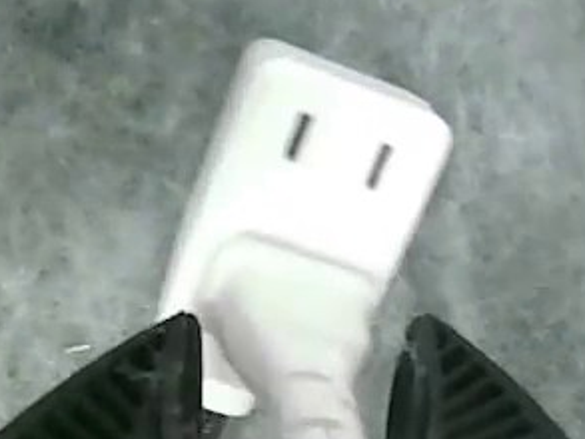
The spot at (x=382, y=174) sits 13.7 centimeters from the camera.
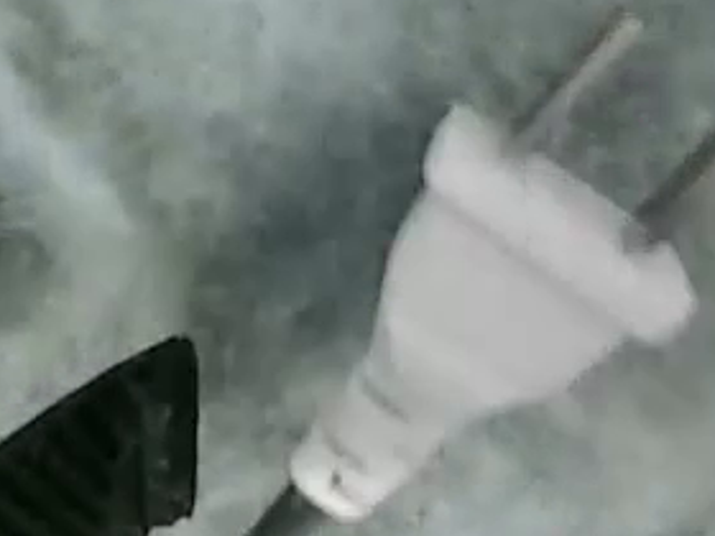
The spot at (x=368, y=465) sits 12.0 centimeters from the camera.
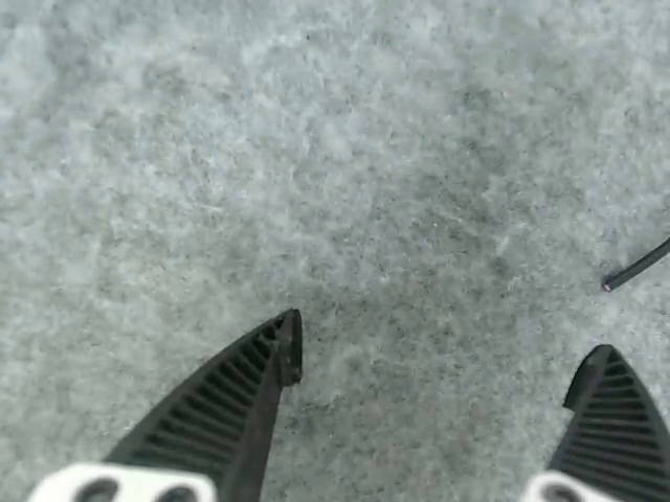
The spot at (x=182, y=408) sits 9.1 centimeters from the camera.
